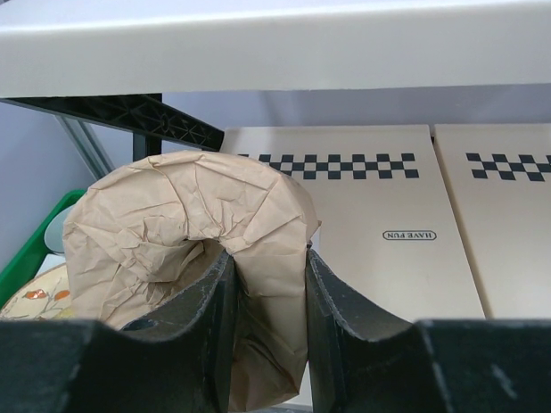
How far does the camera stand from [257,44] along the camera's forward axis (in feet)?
0.312

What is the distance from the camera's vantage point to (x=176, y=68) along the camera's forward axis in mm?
103

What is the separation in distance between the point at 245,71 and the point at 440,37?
0.172 feet

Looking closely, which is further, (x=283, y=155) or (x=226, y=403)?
(x=283, y=155)

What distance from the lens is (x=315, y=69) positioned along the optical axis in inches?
3.86

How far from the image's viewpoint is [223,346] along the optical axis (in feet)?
0.318

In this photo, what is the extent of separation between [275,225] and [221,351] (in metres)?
0.047

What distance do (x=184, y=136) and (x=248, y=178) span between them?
0.213m

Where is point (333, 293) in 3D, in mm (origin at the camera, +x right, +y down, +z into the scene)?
(16, 24, 95)

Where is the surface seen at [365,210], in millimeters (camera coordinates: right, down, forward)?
(81, 3, 312)

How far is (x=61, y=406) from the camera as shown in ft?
0.099

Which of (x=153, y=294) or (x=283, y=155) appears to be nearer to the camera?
(x=153, y=294)

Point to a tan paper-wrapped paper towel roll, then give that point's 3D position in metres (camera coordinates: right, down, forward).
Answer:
(184, 235), at (-0.034, 0.011, 0.129)

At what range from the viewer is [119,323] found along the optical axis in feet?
0.451

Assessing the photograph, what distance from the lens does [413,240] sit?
28.4cm

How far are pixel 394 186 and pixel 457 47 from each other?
0.248m

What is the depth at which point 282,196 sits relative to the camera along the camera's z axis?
0.406ft

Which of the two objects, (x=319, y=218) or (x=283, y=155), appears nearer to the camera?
(x=319, y=218)
